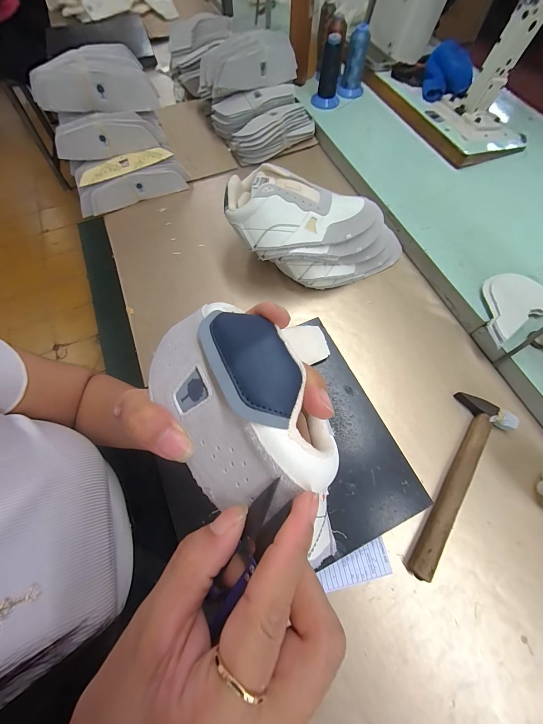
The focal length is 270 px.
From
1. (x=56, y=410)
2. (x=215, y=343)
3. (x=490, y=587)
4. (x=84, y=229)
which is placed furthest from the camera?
(x=84, y=229)

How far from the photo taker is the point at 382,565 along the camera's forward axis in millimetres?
328

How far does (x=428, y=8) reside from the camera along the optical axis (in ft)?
2.094

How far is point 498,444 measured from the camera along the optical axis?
37.7 cm

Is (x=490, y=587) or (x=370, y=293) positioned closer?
(x=490, y=587)

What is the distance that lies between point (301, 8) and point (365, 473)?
0.952m

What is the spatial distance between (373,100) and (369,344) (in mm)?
668

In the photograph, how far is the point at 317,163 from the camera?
641mm

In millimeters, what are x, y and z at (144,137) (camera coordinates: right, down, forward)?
(-255, -452, 539)

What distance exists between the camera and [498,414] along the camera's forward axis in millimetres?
380

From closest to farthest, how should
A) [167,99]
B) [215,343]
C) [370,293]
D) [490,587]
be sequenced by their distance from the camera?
[215,343] → [490,587] → [370,293] → [167,99]

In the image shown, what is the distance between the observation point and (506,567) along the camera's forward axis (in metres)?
0.327

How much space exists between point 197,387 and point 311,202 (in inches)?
15.96

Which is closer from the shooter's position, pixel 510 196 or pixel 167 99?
pixel 510 196

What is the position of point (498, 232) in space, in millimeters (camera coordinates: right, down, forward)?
(435, -248, 515)

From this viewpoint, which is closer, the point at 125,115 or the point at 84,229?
the point at 125,115

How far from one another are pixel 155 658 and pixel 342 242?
0.481 meters

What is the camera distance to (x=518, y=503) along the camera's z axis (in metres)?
0.354

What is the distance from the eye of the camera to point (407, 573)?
32.8 centimetres

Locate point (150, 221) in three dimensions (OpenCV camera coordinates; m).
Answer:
(-0.259, -0.300, 0.573)

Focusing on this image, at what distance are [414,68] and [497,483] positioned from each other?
0.951 meters

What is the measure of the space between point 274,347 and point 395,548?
1.153 feet

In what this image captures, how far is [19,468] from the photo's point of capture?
19.5cm
